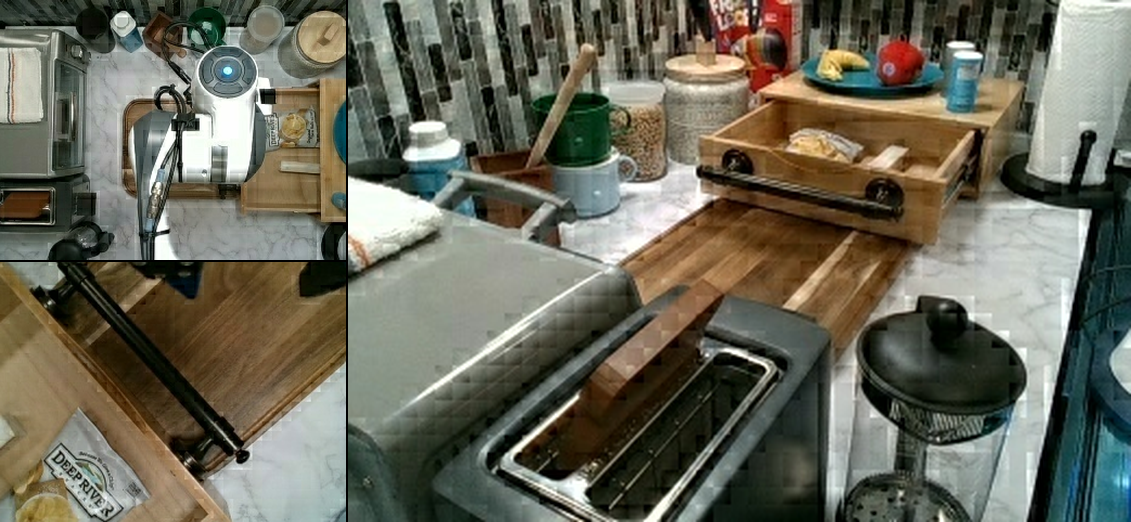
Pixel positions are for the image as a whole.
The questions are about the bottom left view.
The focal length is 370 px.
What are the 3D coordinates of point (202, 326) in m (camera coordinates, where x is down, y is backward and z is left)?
(-0.080, -0.459, -0.036)

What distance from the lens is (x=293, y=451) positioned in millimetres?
454

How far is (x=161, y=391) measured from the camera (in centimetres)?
45.9

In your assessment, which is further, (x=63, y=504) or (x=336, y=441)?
(x=336, y=441)

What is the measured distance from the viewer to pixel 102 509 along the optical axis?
1.341 feet

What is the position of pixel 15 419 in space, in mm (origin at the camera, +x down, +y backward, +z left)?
(33, -458, 191)

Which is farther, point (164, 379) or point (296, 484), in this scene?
point (296, 484)

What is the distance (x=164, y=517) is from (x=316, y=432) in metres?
0.207

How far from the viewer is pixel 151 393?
46.0 cm

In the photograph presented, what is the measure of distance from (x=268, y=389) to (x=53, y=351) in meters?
0.265

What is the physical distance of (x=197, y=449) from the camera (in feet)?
1.222

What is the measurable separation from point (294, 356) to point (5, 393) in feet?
1.161

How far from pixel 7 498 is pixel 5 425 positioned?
0.082 m

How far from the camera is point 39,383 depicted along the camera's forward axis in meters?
0.460

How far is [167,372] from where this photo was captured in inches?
15.32

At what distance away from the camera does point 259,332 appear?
45.2 cm
